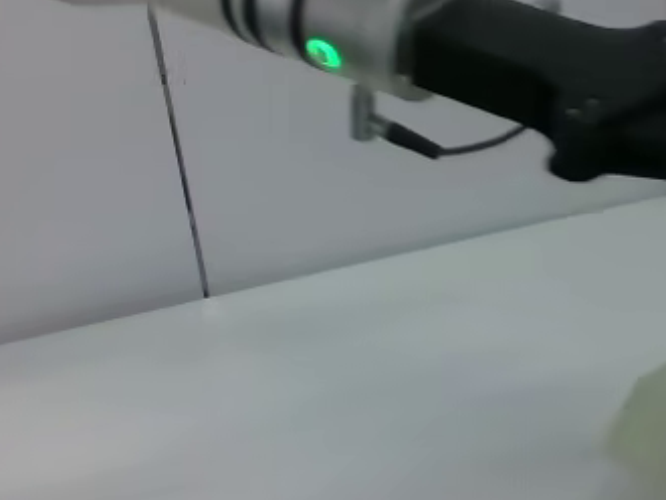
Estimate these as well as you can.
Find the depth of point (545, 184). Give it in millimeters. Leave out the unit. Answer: 978
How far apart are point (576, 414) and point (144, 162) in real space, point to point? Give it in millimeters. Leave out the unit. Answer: 384
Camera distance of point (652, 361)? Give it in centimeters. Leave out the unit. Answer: 71.6
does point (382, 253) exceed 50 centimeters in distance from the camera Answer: Yes
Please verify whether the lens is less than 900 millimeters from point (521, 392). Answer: Yes
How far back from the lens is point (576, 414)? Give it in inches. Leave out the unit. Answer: 26.3
